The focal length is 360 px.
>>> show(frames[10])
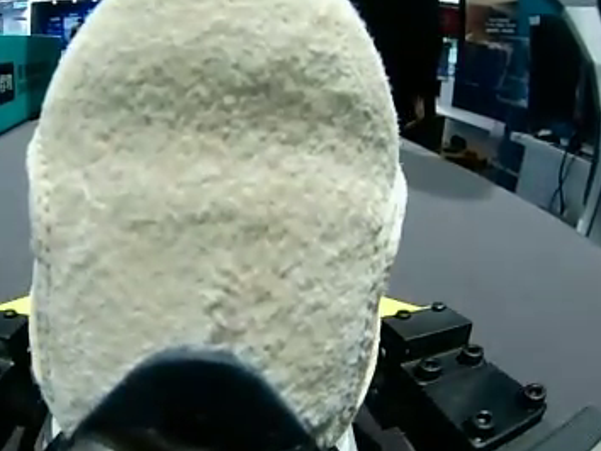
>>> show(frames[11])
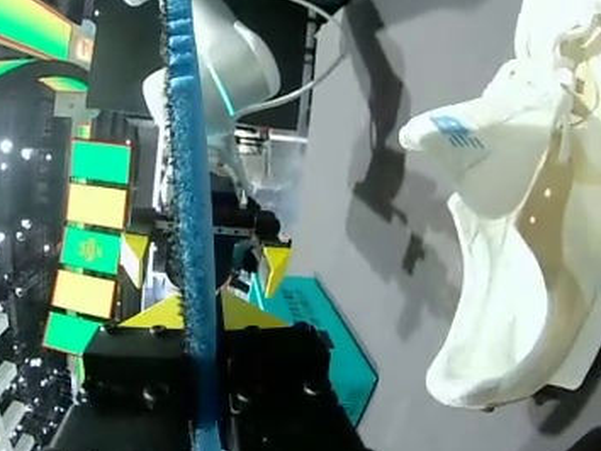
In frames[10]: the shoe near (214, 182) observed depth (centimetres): 4.9
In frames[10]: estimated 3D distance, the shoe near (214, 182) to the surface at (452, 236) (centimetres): 24.0
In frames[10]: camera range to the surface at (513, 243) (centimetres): 24.9
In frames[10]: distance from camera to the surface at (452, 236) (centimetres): 25.2
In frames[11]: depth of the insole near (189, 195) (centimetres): 7.5
